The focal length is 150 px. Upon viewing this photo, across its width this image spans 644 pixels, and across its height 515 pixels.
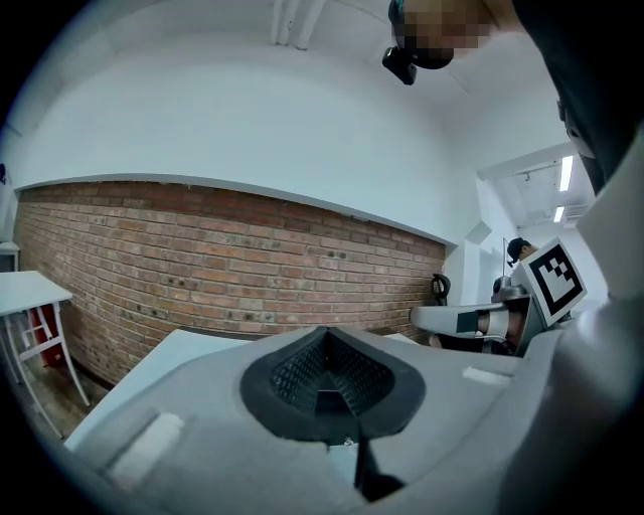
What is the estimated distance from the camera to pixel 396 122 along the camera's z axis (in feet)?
2.708

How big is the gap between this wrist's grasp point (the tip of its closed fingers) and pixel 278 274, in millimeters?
640

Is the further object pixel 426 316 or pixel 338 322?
pixel 338 322

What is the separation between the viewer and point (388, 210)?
0.763 meters

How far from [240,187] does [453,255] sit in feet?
5.293

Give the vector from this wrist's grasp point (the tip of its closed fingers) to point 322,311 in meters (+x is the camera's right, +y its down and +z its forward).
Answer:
(-0.016, 0.250, 0.667)

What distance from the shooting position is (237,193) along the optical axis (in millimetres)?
642

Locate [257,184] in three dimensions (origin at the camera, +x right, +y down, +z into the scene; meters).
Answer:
(-0.269, -0.282, 0.550)

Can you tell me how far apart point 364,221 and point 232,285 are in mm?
780

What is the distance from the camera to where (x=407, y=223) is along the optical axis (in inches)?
31.87

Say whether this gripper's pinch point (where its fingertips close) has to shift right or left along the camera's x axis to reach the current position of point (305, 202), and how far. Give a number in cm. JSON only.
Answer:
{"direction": "left", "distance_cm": 9.5}

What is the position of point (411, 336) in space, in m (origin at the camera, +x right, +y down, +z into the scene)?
(0.679, 0.643, 1.008)

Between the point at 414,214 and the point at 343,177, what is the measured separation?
1.632 ft

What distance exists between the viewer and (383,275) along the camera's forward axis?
916 mm

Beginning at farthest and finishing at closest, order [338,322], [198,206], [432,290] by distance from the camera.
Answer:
1. [432,290]
2. [338,322]
3. [198,206]

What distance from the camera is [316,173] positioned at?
631mm

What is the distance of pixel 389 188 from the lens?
2.519 ft

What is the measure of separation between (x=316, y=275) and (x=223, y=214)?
53.9 centimetres

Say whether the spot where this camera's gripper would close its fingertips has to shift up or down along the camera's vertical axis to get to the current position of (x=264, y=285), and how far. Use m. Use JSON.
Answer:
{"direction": "down", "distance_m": 0.092}

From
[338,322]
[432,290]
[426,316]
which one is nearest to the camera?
[426,316]

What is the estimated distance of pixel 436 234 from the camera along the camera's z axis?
91.6cm

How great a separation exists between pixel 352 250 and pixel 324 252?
0.168 m

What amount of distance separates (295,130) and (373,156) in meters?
0.439

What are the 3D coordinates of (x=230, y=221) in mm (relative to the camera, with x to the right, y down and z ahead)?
(-433, -152, 634)

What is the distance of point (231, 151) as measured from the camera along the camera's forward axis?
0.509 meters

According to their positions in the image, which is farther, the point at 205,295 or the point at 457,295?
the point at 457,295

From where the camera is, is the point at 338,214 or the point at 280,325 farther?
the point at 338,214
